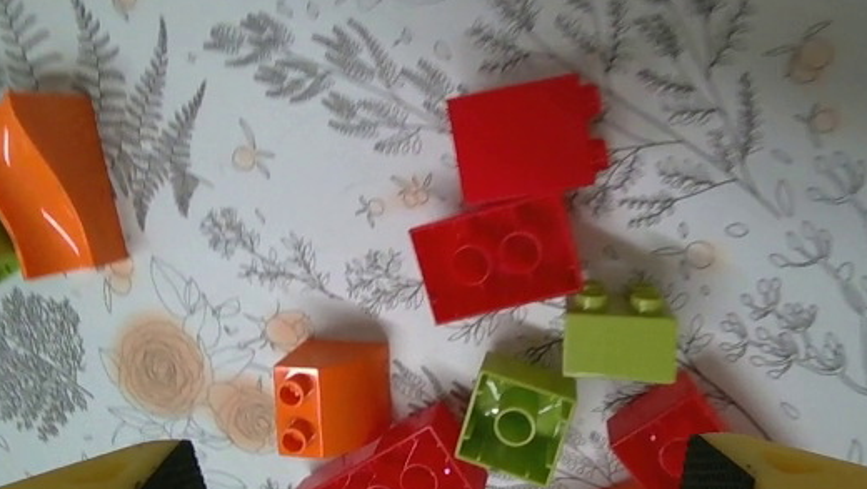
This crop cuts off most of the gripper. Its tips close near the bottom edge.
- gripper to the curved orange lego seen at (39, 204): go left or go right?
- Left.
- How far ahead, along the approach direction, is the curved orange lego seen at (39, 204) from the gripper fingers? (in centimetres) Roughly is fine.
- 14 centimetres.
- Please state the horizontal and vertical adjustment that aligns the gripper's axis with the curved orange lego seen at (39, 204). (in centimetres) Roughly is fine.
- 14 centimetres to the left, 2 centimetres down.
